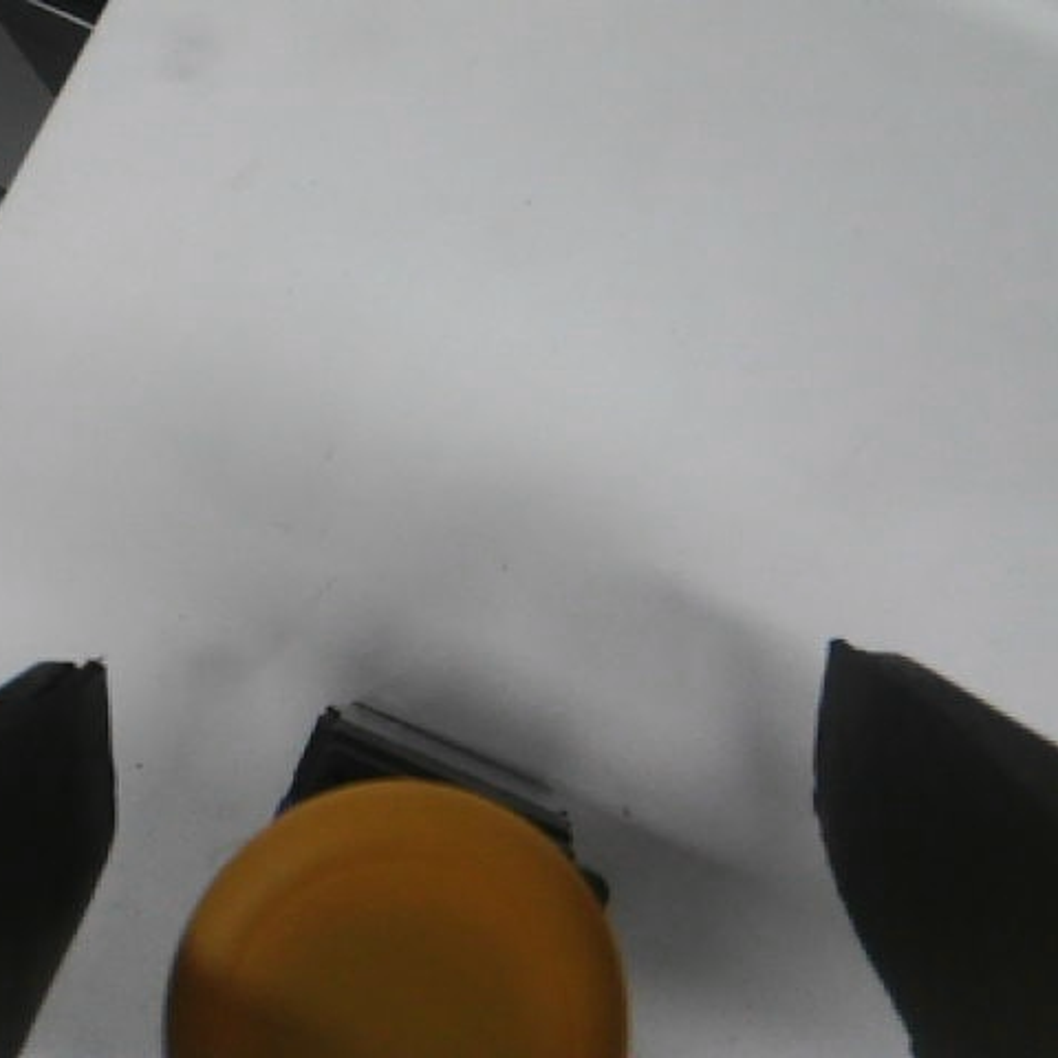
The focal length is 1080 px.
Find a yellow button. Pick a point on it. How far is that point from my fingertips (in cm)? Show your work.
Where the fingertips would meet: at (458, 793), depth ≈ 11.6 cm
Yellow button: at (400, 920), depth ≈ 8.8 cm
Forward = object depth - fingertip depth = 8.8 - 11.6 = -2.8 cm
Right of the fingertips ≈ -0.5 cm
Down from the fingertips ≈ 0.2 cm
Distance = √(forward² + right² + down²) = √((-2.8)² + (-0.5)² + 0.2²) = 2.9 cm
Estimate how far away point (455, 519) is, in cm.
16.9
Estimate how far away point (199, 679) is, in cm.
16.5
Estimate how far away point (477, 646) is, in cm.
16.7
